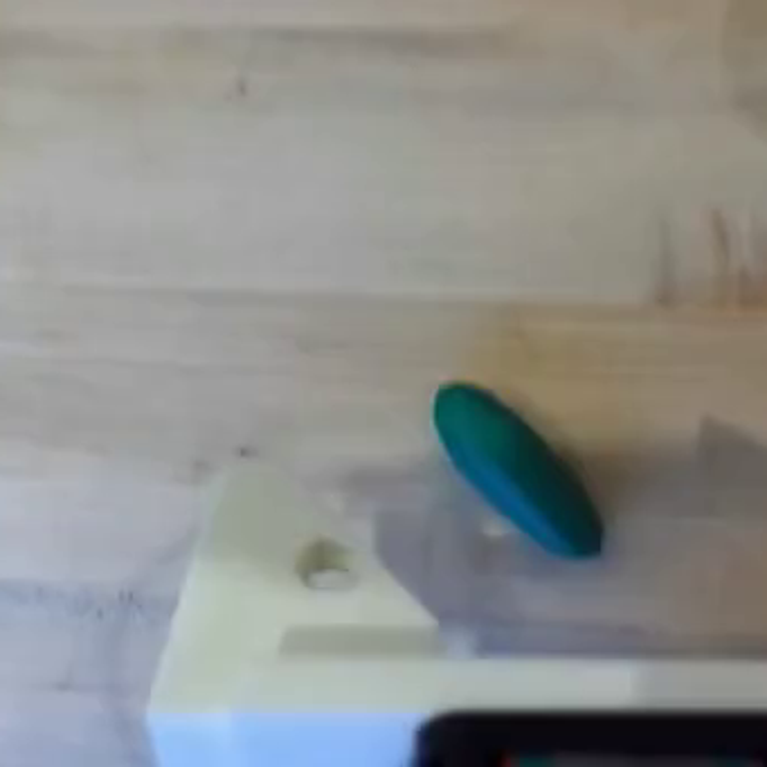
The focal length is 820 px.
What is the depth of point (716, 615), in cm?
32.9
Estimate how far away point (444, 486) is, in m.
0.350
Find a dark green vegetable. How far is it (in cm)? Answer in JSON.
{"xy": [518, 468], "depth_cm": 32.0}
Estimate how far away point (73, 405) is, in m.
0.375
